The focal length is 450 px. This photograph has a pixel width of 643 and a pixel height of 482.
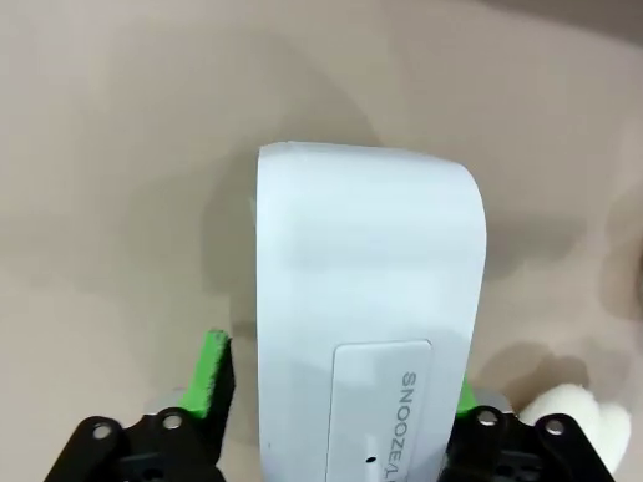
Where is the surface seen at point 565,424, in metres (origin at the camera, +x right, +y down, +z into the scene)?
(0.060, 0.045, 0.094)

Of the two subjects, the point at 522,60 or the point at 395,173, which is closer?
the point at 395,173

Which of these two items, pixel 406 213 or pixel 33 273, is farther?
pixel 33 273

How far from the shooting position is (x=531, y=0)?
135mm

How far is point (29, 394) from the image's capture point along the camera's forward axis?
0.166 m

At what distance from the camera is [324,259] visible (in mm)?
81

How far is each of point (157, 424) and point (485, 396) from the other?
85 mm

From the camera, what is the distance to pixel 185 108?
14.0 centimetres

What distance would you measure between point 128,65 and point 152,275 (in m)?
0.074

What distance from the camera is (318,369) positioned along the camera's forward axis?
8.7cm

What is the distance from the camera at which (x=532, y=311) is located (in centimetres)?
16.8

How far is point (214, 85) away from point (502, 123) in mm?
99

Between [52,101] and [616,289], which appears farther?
[616,289]

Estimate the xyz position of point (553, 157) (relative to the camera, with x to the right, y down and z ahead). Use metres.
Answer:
(0.086, -0.031, 0.151)

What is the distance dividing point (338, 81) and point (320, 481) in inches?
4.60

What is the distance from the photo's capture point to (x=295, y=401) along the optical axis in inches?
3.48

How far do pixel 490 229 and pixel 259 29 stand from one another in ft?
0.347

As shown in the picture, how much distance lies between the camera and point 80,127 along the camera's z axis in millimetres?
139

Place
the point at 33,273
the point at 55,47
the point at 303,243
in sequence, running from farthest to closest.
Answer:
1. the point at 33,273
2. the point at 55,47
3. the point at 303,243

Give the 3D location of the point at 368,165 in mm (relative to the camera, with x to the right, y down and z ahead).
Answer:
(9, -15, 86)

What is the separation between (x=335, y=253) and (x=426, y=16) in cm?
10.0

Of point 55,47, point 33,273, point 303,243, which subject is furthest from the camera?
point 33,273

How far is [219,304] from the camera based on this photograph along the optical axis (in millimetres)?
159
